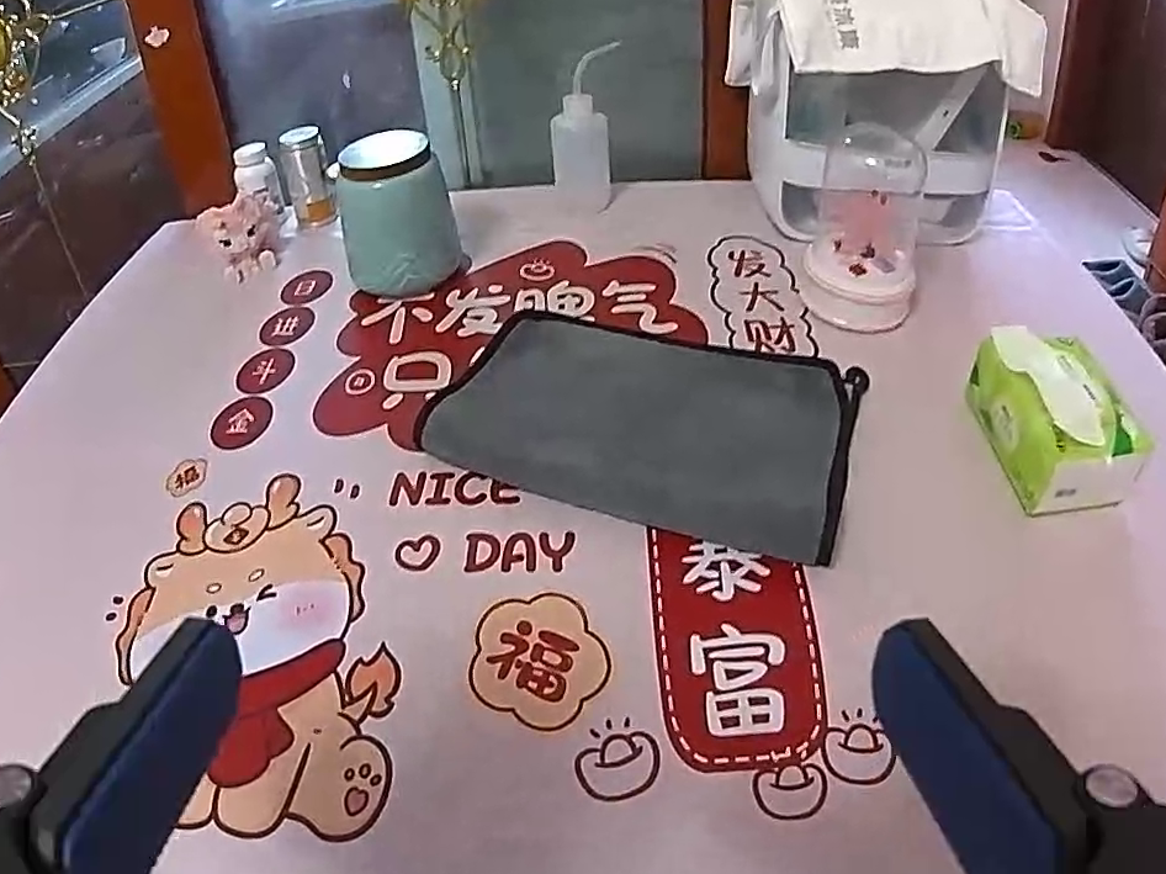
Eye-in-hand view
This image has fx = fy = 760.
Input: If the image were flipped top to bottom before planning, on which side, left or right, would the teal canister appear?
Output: Left.
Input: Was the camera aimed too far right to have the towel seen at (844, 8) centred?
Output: No.
